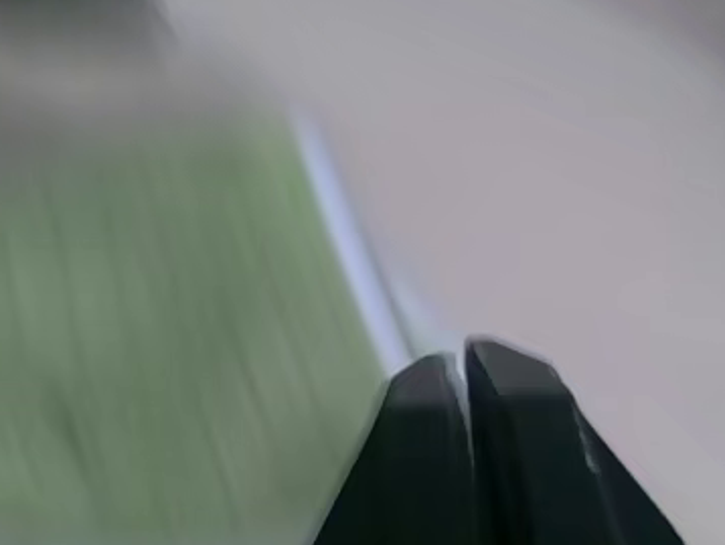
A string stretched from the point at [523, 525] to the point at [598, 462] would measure 1 cm.
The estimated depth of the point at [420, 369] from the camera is 8 cm.
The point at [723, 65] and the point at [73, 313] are 42 cm apart.
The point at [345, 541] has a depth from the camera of 6 cm.
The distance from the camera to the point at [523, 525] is 6 cm.
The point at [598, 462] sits 7 cm from the camera.
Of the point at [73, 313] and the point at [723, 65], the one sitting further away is the point at [723, 65].
